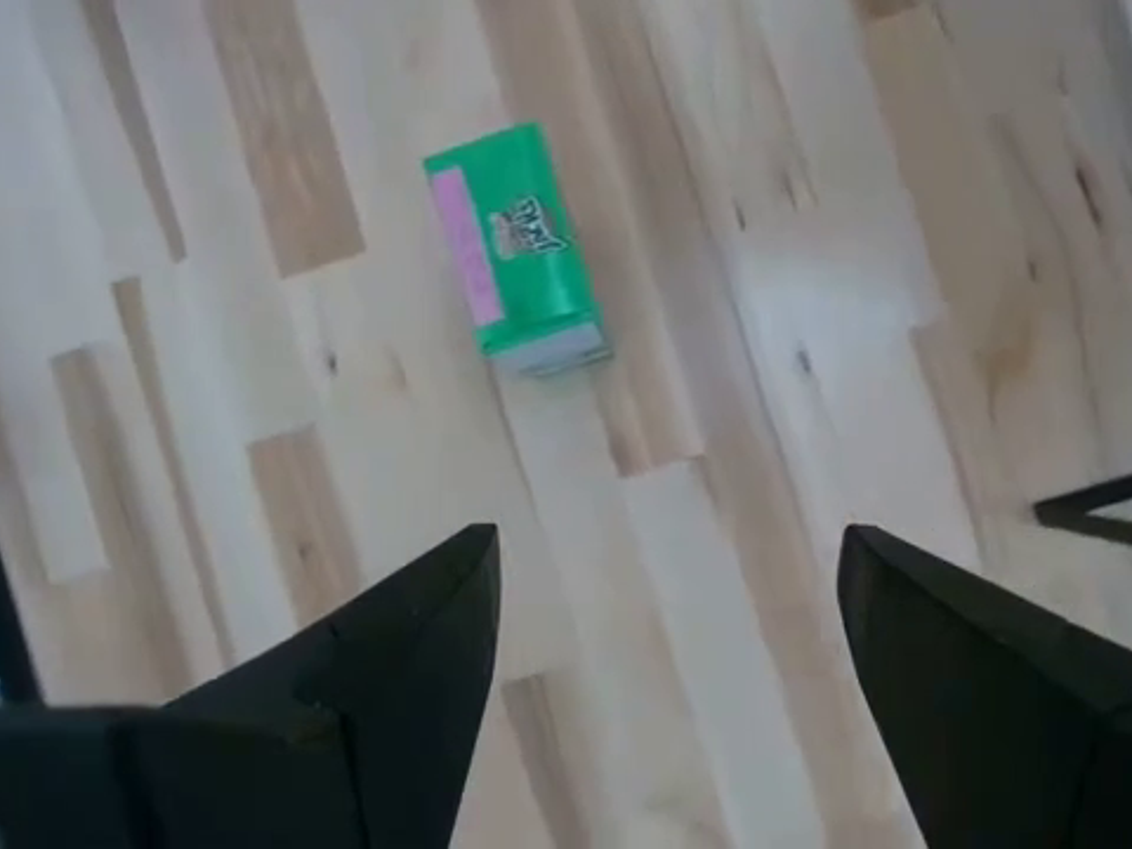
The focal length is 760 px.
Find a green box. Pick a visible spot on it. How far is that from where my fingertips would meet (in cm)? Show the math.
Where the fingertips would meet: at (673, 560), depth ≈ 10.9 cm
Green box: at (496, 196), depth ≈ 25.4 cm
Ahead = object depth - fingertip depth = 25.4 - 10.9 = 14.5 cm
Right of the fingertips ≈ -4.5 cm
Down from the fingertips ≈ -9.7 cm
Total distance = √(ahead² + right² + down²) = √(14.5² + (-4.5)² + (-9.7)²) = 18.0 cm
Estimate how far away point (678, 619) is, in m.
0.375
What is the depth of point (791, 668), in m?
0.372
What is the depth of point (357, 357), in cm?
38.2
